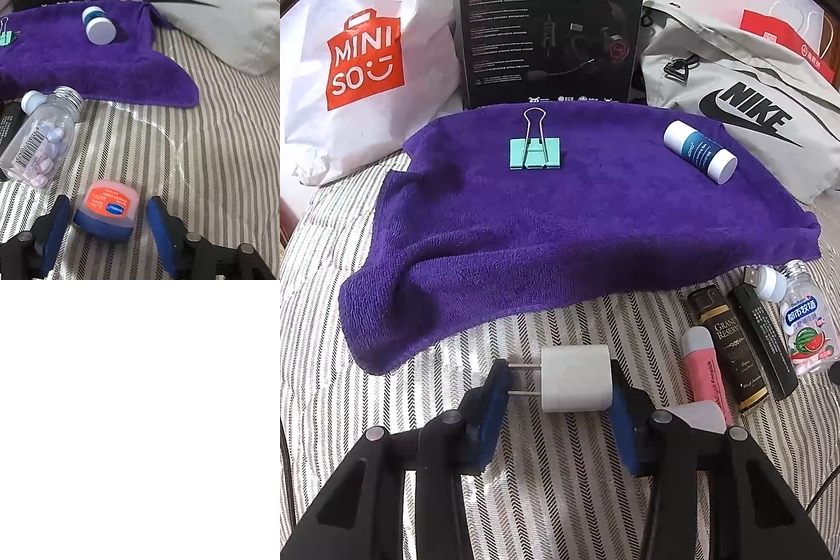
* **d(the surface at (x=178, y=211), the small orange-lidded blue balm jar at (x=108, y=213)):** 5.0 cm
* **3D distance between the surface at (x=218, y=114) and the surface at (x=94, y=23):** 16.8 cm
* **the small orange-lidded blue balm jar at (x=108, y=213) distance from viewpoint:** 9.9 cm
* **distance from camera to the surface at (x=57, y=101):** 12.8 cm
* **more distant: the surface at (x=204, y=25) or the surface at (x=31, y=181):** the surface at (x=204, y=25)
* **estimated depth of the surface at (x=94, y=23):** 18.9 cm
